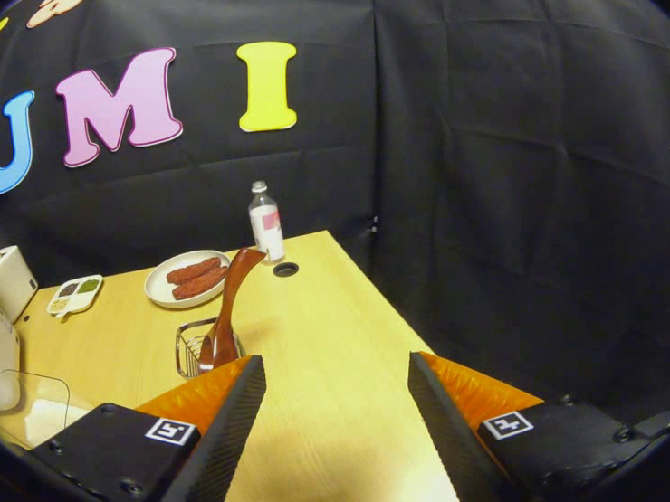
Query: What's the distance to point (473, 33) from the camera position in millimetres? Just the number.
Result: 470
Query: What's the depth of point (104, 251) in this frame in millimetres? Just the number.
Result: 655
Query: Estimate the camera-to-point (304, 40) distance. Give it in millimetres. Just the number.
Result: 654
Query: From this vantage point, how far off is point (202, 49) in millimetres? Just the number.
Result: 541
